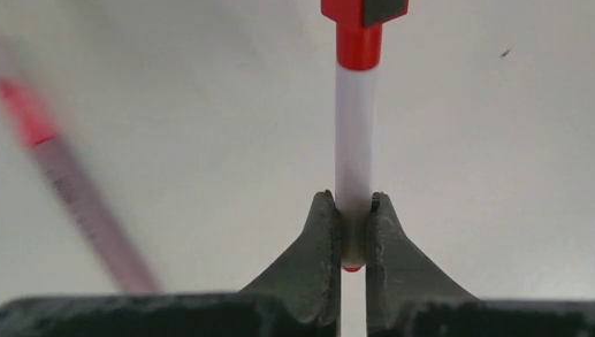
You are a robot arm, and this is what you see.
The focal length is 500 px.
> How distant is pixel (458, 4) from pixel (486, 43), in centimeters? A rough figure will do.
2 centimeters.
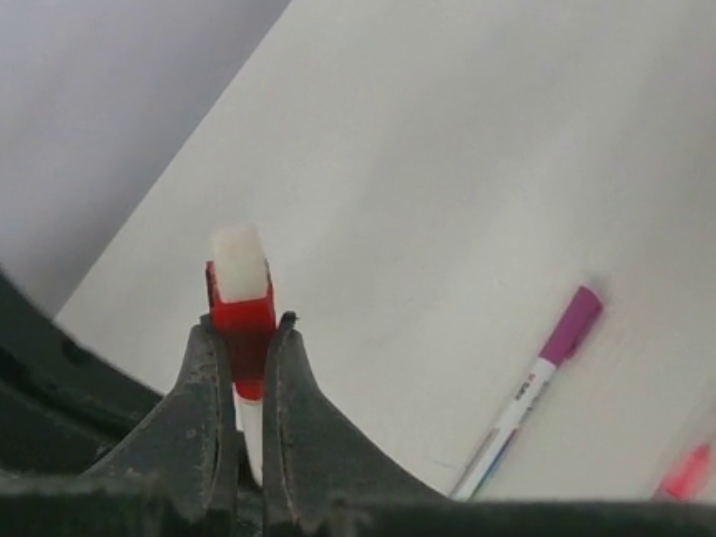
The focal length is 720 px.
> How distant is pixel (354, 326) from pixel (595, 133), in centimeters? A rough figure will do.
17 centimeters.
